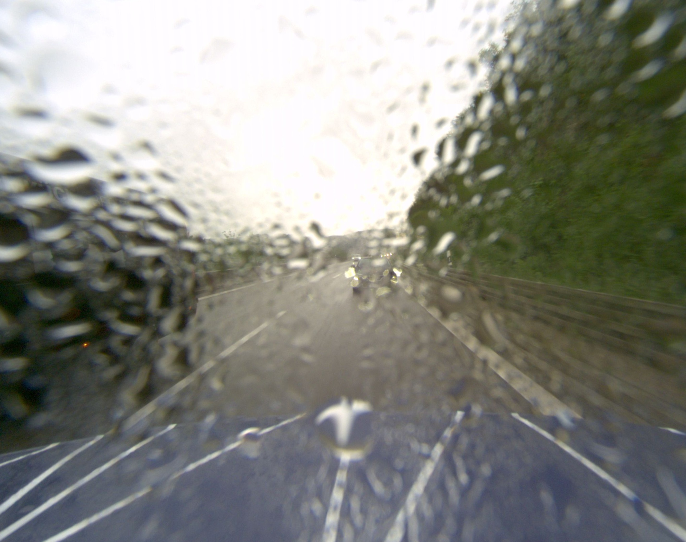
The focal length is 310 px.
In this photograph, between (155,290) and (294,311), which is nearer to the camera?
(155,290)

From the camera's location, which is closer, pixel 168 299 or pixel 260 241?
pixel 168 299

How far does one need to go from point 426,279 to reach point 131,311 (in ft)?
44.8

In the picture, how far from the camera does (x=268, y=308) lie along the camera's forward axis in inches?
405

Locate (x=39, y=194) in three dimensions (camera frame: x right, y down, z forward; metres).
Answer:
(-3.03, -0.77, 3.22)

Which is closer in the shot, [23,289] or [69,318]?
[23,289]

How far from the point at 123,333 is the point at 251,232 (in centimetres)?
3777

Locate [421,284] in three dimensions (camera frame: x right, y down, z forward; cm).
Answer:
(378, 62, 1436)

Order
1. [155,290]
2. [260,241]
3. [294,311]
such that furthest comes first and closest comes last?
[260,241] → [294,311] → [155,290]

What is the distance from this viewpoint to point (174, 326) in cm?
526

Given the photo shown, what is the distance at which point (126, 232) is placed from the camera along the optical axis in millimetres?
4369

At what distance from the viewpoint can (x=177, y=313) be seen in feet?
17.3

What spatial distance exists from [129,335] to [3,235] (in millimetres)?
1783

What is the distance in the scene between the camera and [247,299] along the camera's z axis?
12.4 meters

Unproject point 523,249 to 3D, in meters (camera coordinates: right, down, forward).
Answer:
(5.42, -0.64, 8.88)

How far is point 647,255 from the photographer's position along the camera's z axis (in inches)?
213

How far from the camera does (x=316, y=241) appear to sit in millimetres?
74599

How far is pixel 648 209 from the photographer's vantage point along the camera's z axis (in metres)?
5.78

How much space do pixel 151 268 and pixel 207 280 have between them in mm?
11345

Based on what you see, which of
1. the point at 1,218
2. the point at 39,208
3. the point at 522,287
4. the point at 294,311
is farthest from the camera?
the point at 294,311

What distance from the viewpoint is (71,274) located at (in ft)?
11.4

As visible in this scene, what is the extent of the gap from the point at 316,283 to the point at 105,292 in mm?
14142

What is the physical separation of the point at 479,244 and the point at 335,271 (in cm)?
1785
